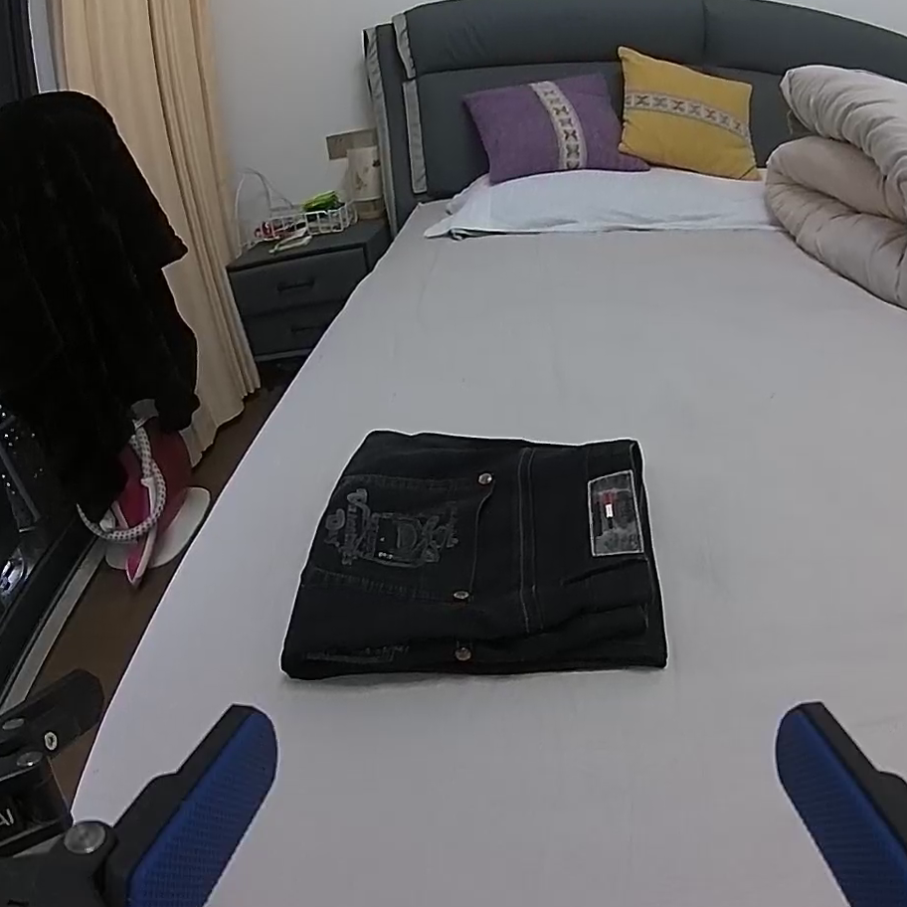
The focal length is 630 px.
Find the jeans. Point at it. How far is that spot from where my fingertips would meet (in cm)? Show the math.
Where the fingertips would meet: at (519, 707), depth ≈ 12.9 cm
Jeans: at (458, 555), depth ≈ 54.8 cm
Ahead = object depth − fingertip depth = 54.8 − 12.9 = 41.9 cm
Right of the fingertips ≈ -5.0 cm
Down from the fingertips ≈ -1.9 cm
Straight-line distance = √(ahead² + right² + down²) = √(41.9² + (-5.0)² + (-1.9)²) = 42.2 cm
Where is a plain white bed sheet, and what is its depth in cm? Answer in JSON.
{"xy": [535, 901], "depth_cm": 30.8}
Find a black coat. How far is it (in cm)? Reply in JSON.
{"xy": [44, 237], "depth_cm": 110.2}
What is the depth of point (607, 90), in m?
2.152
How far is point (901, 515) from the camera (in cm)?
53.6
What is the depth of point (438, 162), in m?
2.452
